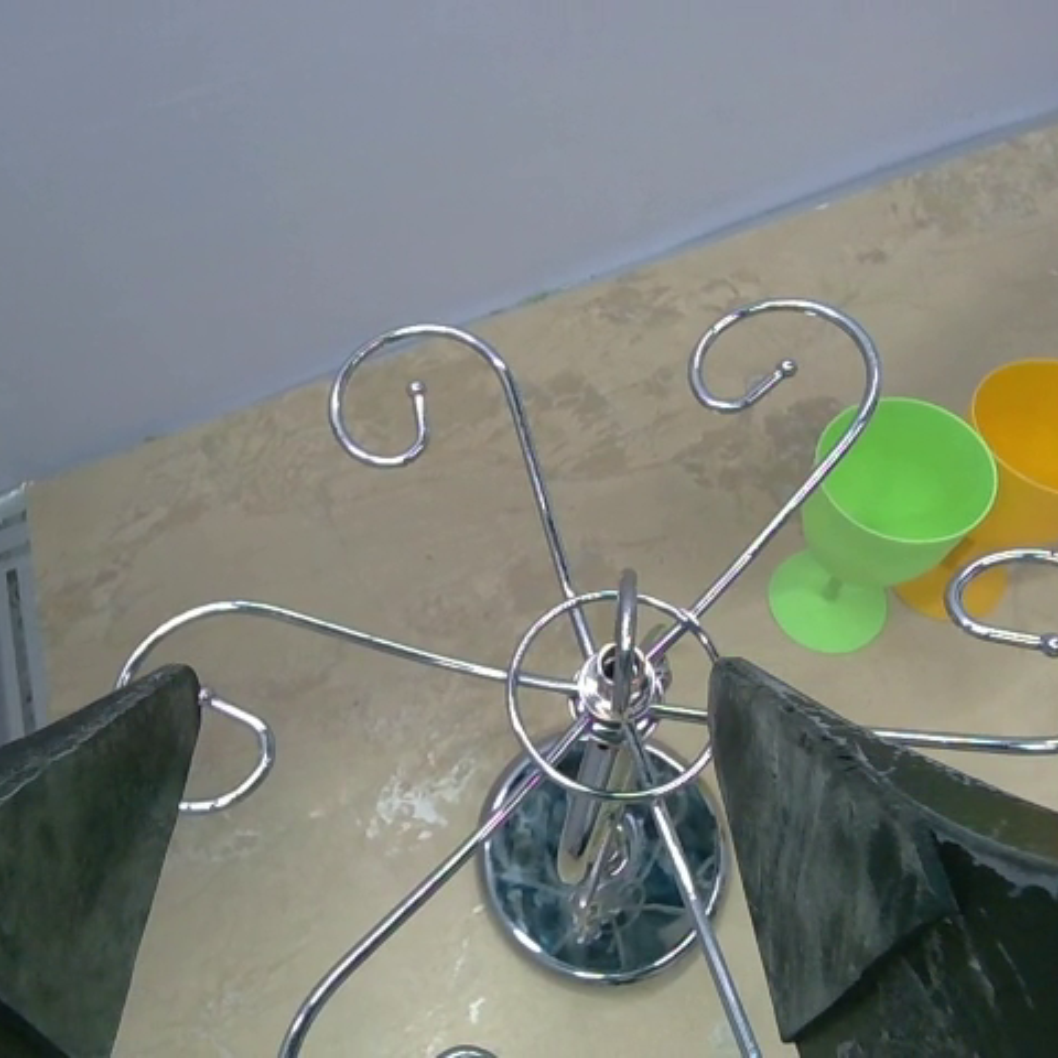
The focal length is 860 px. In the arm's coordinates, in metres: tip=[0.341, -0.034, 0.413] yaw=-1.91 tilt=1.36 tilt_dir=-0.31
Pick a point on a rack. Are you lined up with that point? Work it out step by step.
Rack: pixel (598, 825)
Spot straight below the gripper: (558, 925)
Offset right in the picture ≈ 0.024 m
Offset up in the picture ≈ 0.000 m
Picture right, in the arm's axes = (cos(yaw), sin(yaw)) = (cos(-1.91), sin(-1.91)) = (-0.333, -0.943)
Picture up, in the arm's axes = (-sin(yaw), cos(yaw)) = (0.943, -0.333)
Move = offset right * picture right + offset up * picture up = 0.024 * (-0.333, -0.943) + 0.000 * (0.943, -0.333) = (-0.008, -0.023) m
Goal = tip + move = (0.341, -0.034) + (-0.008, -0.023) = (0.333, -0.057) m
Length of the move = sqrt((-0.008)^2 + (-0.023)^2) = 0.024 m
Lined up (within 0.02 m)? 0.024 >= 0.02, so no
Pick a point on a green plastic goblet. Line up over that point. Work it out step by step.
Green plastic goblet: pixel (911, 490)
Spot straight below the gripper: (558, 925)
Offset right in the picture ≈ 0.205 m
Offset up in the picture ≈ 0.205 m
Picture right, in the arm's axes = (cos(yaw), sin(yaw)) = (cos(-1.91), sin(-1.91)) = (-0.333, -0.943)
Picture up, in the arm's axes = (-sin(yaw), cos(yaw)) = (0.943, -0.333)
Move = offset right * picture right + offset up * picture up = 0.205 * (-0.333, -0.943) + 0.205 * (0.943, -0.333) = (0.125, -0.262) m
Goal = tip + move = (0.341, -0.034) + (0.125, -0.262) = (0.466, -0.296) m
Length of the move = sqrt(0.125^2 + (-0.262)^2) = 0.290 m
Lined up before moving (within 0.02 m)? 0.290 >= 0.02, so no
